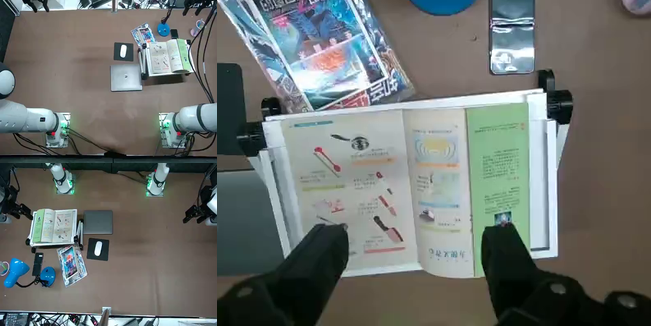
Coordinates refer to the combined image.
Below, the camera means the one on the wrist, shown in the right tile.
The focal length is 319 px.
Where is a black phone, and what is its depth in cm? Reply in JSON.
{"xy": [511, 18], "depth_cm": 52.8}
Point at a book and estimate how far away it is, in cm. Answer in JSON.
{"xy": [417, 178], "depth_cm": 44.0}
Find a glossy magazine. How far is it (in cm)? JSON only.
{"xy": [310, 18], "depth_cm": 50.4}
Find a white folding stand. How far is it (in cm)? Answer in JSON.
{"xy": [544, 178], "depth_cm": 46.6}
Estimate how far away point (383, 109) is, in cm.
43.8
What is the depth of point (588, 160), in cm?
58.6
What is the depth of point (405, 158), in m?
0.45
